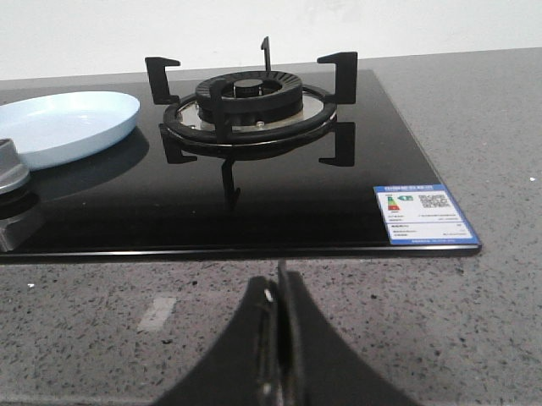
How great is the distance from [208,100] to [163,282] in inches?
8.63

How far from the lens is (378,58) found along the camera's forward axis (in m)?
0.669

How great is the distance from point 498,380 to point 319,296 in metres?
0.081

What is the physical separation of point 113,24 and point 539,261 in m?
0.668

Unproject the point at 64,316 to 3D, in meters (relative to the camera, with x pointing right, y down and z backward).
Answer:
(-0.101, 0.061, -0.209)

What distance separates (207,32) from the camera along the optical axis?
668 mm

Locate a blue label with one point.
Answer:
(422,216)

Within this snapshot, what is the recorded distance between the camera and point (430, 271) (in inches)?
8.64

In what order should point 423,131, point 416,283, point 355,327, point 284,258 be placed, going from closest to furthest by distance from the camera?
point 355,327 → point 416,283 → point 284,258 → point 423,131

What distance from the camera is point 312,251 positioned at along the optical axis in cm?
23.4

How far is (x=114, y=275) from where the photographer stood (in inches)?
9.22

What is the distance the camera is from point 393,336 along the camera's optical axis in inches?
7.27

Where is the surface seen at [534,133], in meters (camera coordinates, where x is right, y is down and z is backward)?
(0.232, -0.052, -0.366)

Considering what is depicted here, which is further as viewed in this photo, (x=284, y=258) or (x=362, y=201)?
(x=362, y=201)

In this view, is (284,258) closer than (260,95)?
Yes

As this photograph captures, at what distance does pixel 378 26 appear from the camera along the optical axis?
0.650 metres

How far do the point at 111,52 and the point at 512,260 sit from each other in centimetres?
66.6

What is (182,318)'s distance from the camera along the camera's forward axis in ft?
0.662
